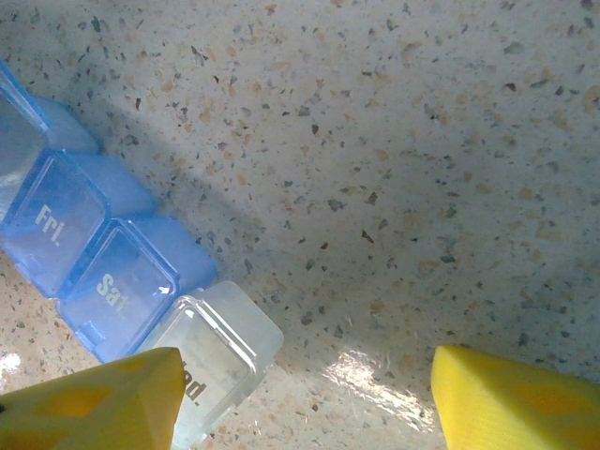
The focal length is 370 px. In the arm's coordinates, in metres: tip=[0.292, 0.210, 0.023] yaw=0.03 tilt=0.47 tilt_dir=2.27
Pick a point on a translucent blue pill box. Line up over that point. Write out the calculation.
Translucent blue pill box: at (95, 254)
Going straight down, the gripper lands at: (321, 343)
Error right in the image ≈ -0.058 m
Error up in the image ≈ 0.028 m
Image right, in the arm's axes = (cos(yaw), sin(yaw)) = (cos(0.03), sin(0.03)) = (1.000, 0.030)
Image up, in the arm's axes = (-sin(yaw), cos(yaw)) = (-0.030, 1.000)
Move = error right · image right + error up · image up = -0.058 · (1.000, 0.030) + 0.028 · (-0.030, 1.000) = (-0.059, 0.026) m
Target = tip + move = (0.292, 0.210) + (-0.059, 0.026) = (0.233, 0.236) m
Distance to move = √((-0.059)² + 0.026²) = 0.064 m
Already lined up (within 0.02 m)? 0.064 ≥ 0.02, so no
